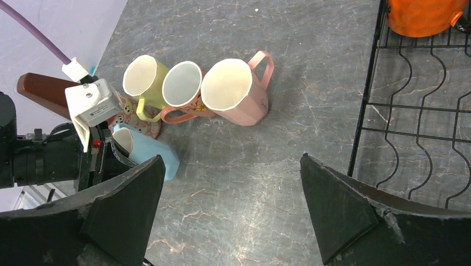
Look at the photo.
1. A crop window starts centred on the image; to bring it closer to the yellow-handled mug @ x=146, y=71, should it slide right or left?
Left.
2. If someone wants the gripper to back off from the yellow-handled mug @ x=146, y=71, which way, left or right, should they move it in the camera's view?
Right.
